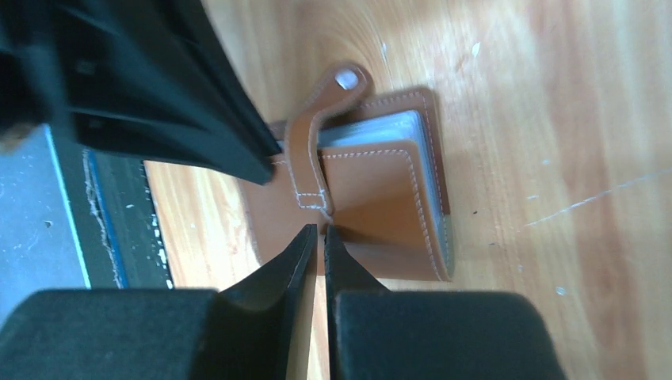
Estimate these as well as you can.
does the spot at (x=413, y=239) sit closer to the lens than the spot at (x=90, y=171) does
Options: No | Yes
=> Yes
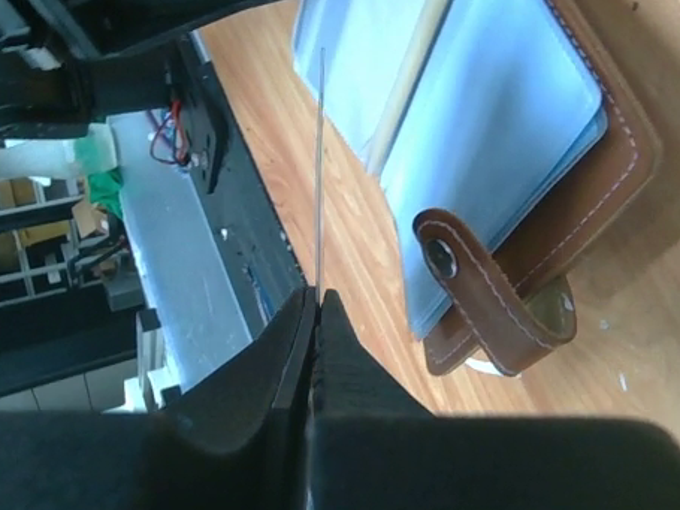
does the spot at (x=177, y=157) sit closer to the lens than the spot at (x=196, y=356) does
Options: Yes | No
=> Yes
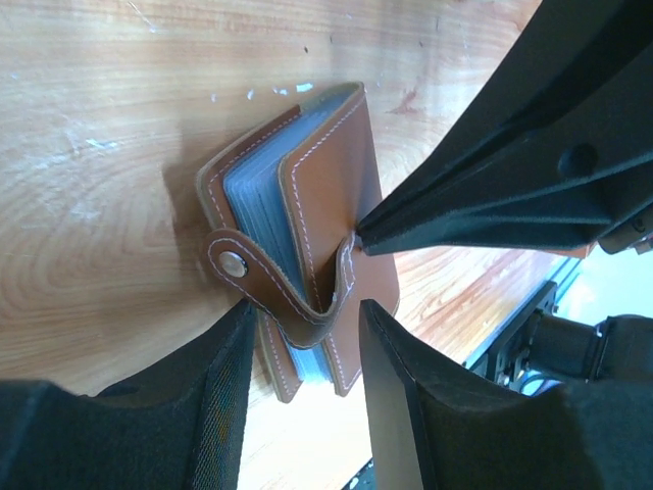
does the spot at (x=150, y=150) sit closer to the lens than the spot at (x=334, y=432) does
Options: No | Yes
=> Yes
